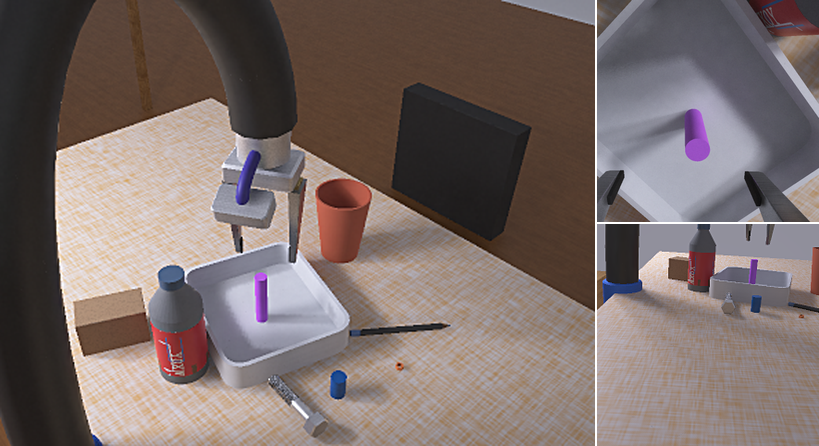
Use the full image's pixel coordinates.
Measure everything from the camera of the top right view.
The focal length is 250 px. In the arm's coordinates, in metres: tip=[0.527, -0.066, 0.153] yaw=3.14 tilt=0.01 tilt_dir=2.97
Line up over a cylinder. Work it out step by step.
Cylinder: at (695, 136)
Where the gripper would land: (683, 112)
Gap right in the picture ~ 0.008 m
Gap up in the picture ~ 0.004 m
Picture right, in the arm's axes = (cos(yaw), sin(yaw)) = (cos(3.14), sin(3.14)) = (-1.000, 0.002)
Picture up, in the arm's axes = (-sin(yaw), cos(yaw)) = (-0.002, -1.000)
Move = gap right * picture right + gap up * picture up = 0.008 * (-1.000, 0.002) + 0.004 * (-0.002, -1.000) = (-0.008, -0.004) m
Goal = tip + move = (0.527, -0.066) + (-0.008, -0.004) = (0.519, -0.070) m
Distance to move = sqrt((-0.008)**2 + (-0.004)**2) = 0.009 m
Lined up before the move (within 0.02 m)? 0.009 < 0.02, so yes
